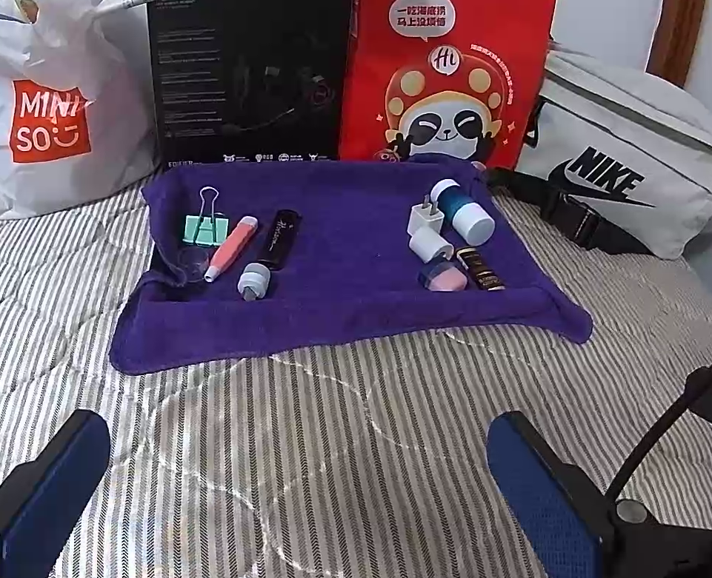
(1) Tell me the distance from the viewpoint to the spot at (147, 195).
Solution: Estimated at 0.413 metres.
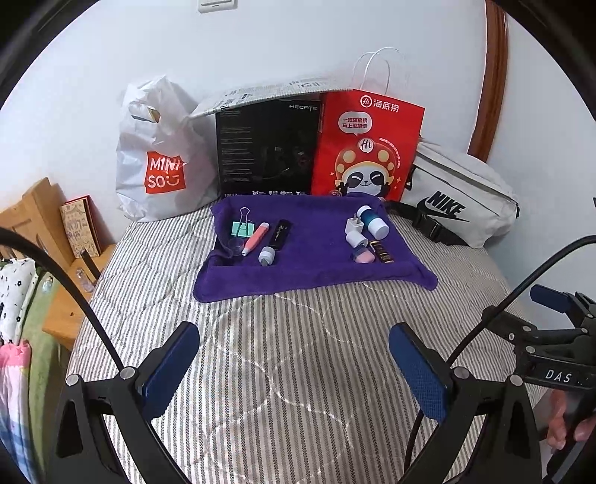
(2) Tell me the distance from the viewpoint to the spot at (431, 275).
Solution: Estimated at 0.345 metres.
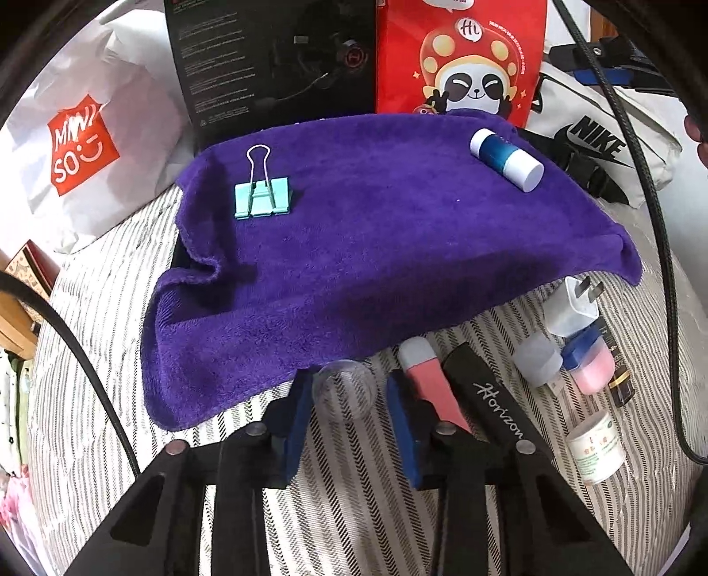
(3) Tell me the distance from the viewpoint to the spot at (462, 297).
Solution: Estimated at 0.120 metres.
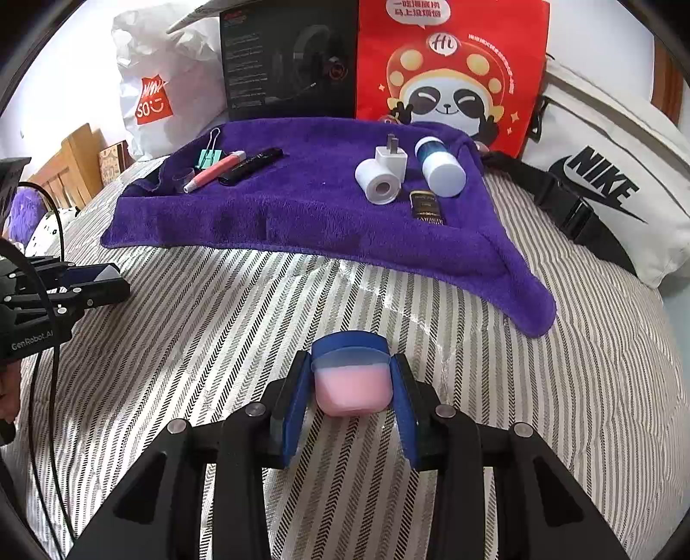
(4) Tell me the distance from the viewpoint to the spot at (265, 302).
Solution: Estimated at 0.150 metres.
